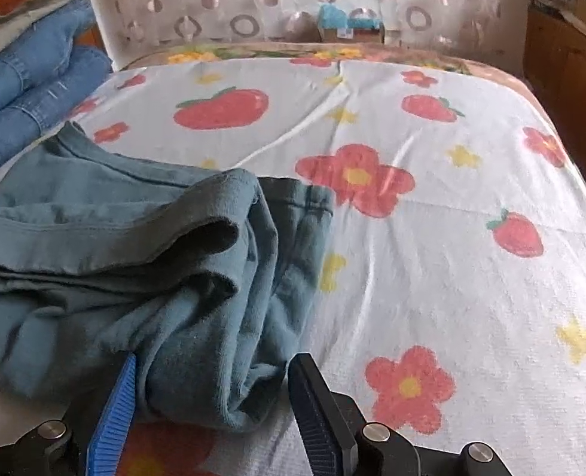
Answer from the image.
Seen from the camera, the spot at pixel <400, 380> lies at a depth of 5 inches.
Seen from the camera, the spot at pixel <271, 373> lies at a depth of 5 inches.
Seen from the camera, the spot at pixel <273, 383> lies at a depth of 5 inches.
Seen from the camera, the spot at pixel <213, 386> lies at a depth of 4 inches.
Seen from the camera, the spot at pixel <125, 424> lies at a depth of 3 inches.
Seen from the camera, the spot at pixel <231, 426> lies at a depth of 4 inches.
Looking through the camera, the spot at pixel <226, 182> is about 5 inches away.
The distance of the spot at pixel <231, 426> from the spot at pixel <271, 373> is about 1 inch.
